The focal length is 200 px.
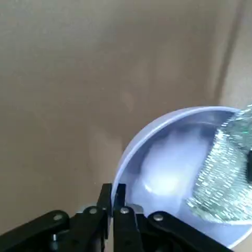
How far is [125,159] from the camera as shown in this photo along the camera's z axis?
0.417 feet

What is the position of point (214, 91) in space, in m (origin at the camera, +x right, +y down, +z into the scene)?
(0.087, -0.034, 0.200)

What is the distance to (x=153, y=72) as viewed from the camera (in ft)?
0.61

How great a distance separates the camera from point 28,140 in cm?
18.2

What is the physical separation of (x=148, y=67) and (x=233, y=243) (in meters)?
0.16

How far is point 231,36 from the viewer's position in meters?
0.19

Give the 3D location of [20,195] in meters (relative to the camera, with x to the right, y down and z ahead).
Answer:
(-0.103, 0.067, 0.195)

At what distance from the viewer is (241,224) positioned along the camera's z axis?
0.16 meters

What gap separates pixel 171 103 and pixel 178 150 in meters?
0.05

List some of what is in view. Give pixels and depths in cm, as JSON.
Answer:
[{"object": "cloth", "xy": [235, 168], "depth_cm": 13.5}]

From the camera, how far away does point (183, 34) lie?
7.09 inches

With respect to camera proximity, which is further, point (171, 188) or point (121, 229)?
point (171, 188)

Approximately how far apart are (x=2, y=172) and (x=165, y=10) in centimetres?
20.4

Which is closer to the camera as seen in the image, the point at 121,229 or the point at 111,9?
the point at 121,229

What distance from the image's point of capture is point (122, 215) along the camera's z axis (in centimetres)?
10.3

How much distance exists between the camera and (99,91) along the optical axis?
18.1 cm

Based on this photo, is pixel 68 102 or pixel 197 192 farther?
pixel 68 102

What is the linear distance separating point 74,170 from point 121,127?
0.06 m
